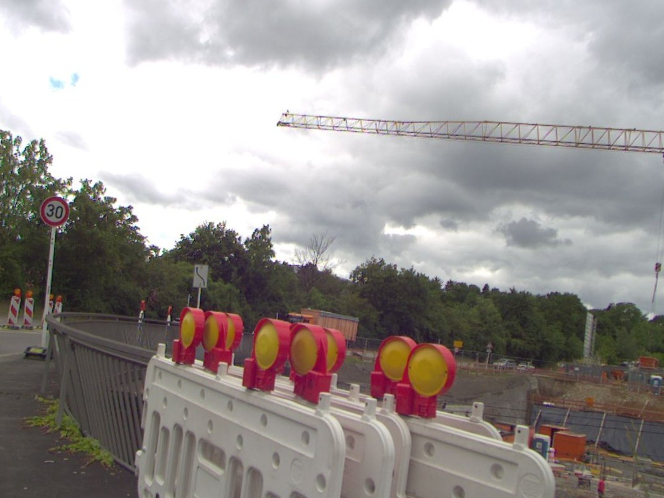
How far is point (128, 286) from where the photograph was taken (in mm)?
44668

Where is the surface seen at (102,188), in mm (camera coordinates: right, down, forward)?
(-17010, -4264, 45558)

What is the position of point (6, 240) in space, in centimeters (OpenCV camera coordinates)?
(-1977, -51, 3665)

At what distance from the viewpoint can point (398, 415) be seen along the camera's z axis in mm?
38444

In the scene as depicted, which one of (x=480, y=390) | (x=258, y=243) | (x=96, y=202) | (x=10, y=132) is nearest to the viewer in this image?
(x=10, y=132)

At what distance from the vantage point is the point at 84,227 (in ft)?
129

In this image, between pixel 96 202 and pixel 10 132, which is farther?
pixel 96 202

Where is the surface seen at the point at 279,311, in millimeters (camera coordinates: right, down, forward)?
(-5323, 6170, 62499)

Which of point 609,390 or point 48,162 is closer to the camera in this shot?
point 48,162

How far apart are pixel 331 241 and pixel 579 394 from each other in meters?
33.6

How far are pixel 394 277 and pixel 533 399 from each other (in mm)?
21800

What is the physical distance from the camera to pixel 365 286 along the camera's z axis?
262ft

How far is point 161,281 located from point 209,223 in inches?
625

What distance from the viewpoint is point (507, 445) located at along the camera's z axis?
4134 centimetres

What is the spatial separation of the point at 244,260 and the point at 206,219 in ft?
19.9

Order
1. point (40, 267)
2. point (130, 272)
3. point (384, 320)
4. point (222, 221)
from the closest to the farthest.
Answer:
point (40, 267) → point (130, 272) → point (222, 221) → point (384, 320)

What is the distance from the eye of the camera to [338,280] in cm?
7443

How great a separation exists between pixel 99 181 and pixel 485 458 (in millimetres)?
39873

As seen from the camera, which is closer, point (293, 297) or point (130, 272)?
point (130, 272)

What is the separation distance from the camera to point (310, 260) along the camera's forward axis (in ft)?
249

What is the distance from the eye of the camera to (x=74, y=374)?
19.5ft

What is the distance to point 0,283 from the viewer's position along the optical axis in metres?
34.9

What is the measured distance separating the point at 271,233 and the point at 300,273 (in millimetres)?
6988
